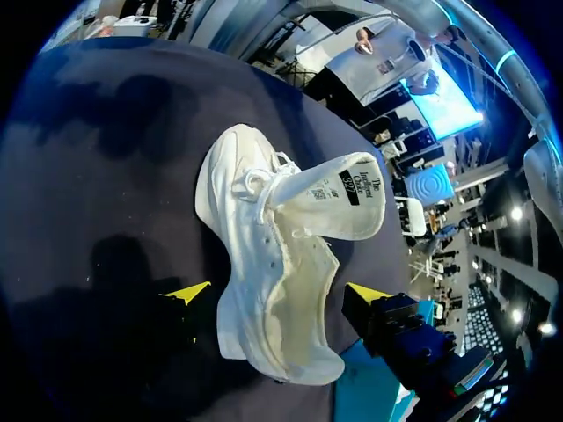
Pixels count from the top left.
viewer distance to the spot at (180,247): 172 millimetres
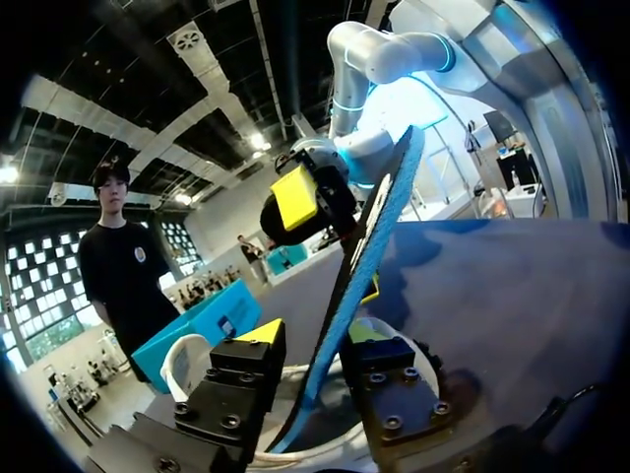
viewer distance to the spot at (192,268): 7570 millimetres
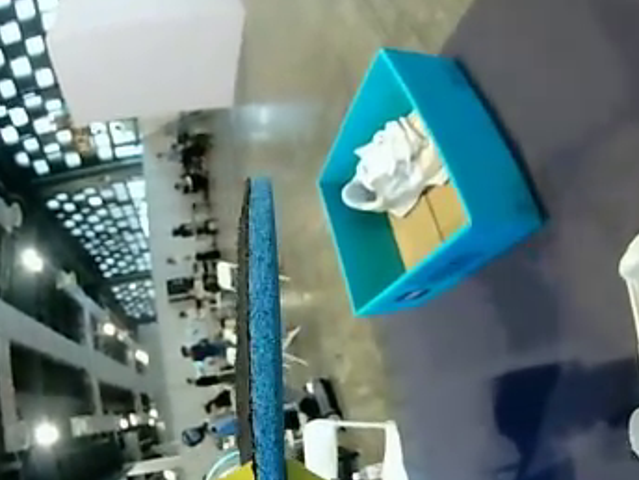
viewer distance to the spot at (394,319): 852 millimetres
